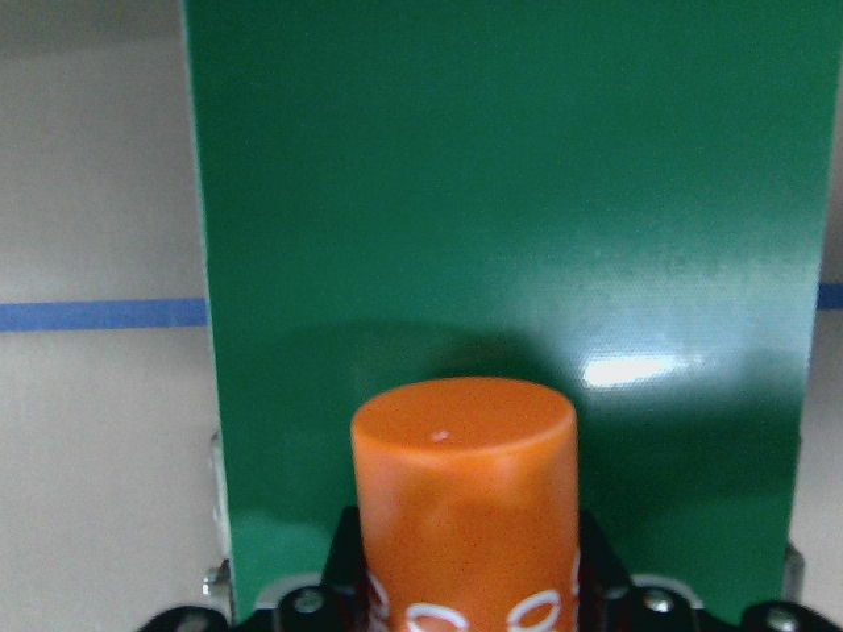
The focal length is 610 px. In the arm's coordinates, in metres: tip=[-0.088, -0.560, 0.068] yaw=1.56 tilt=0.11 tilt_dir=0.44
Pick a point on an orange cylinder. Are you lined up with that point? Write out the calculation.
Orange cylinder: at (466, 460)
Spot straight below the gripper: (472, 537)
Error right in the picture: about -0.006 m
Error up in the picture: about 0.039 m
Picture right, in the arm's axes = (cos(yaw), sin(yaw)) = (cos(1.56), sin(1.56)) = (0.011, 1.000)
Picture up, in the arm's axes = (-sin(yaw), cos(yaw)) = (-1.000, 0.011)
Move = error right * picture right + error up * picture up = -0.006 * (0.011, 1.000) + 0.039 * (-1.000, 0.011) = (-0.039, -0.006) m
Target = tip + move = (-0.088, -0.560) + (-0.039, -0.006) = (-0.127, -0.566) m
Length of the move = sqrt((-0.039)^2 + (-0.006)^2) = 0.039 m
Lined up (within 0.02 m)? 0.039 >= 0.02, so no
